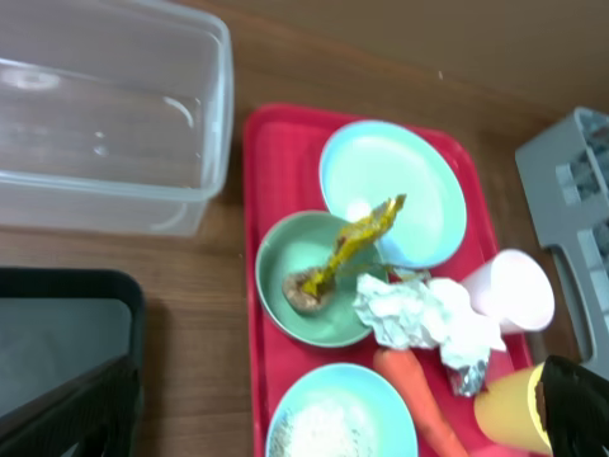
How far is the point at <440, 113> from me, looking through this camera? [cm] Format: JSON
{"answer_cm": 57.1}
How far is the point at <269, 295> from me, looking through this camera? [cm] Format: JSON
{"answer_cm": 36.9}
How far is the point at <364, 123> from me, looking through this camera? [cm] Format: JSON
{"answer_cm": 48.0}
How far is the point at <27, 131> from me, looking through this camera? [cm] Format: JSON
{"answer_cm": 37.5}
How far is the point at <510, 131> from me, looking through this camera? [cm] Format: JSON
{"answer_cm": 61.0}
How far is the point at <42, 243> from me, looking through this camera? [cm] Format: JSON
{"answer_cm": 34.1}
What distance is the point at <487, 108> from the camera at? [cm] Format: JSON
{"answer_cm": 61.5}
